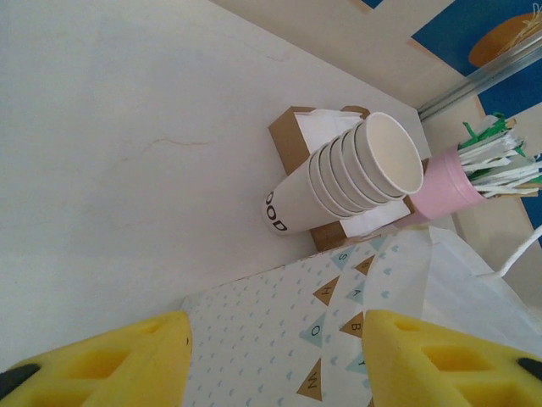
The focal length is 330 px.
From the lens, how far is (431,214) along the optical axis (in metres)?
0.578

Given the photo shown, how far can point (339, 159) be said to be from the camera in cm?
32.6

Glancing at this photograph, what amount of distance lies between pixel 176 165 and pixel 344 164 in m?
0.196

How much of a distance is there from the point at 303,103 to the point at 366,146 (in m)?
0.320

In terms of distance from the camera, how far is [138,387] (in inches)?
2.38

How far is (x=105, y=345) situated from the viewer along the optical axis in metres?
0.071

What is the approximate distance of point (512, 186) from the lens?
496 mm

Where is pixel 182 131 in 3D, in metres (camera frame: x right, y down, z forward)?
(-0.111, -0.090, 0.416)

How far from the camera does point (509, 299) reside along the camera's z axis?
181 millimetres

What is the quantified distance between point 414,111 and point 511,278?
0.466m

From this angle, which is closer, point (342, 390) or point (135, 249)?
point (342, 390)

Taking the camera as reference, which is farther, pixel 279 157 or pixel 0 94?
pixel 279 157

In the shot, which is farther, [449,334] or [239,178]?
[239,178]

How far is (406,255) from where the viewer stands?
0.146 metres

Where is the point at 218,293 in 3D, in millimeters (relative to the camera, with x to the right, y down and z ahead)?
(-43, 74, 273)

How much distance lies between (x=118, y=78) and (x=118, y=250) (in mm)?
207

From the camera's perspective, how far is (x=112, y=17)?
415mm

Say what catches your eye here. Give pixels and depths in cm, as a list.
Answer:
- paper bag [339,315]: 14.1 cm
